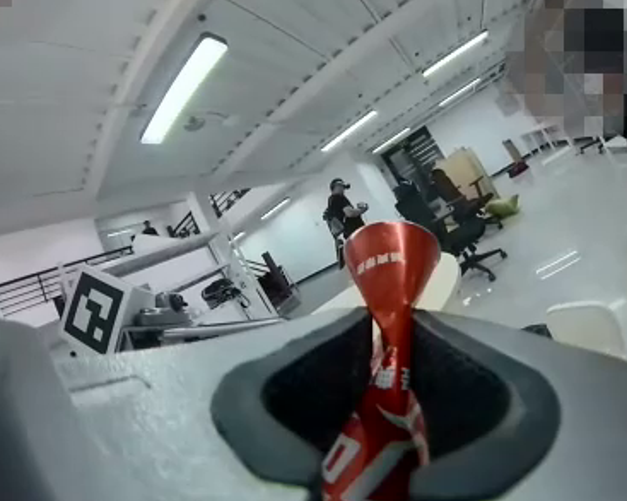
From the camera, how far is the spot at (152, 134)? Roughly 1.90 metres from the viewpoint.
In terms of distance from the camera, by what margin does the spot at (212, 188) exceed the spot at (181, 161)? 0.68 metres farther.
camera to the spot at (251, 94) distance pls I'd say 2.52 metres.
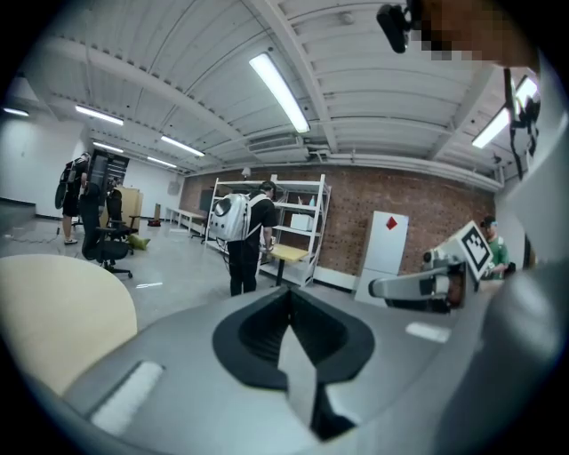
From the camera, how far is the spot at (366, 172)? Roughly 2.22 metres from the viewpoint.
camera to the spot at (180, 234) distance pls I'd say 3.72 metres.
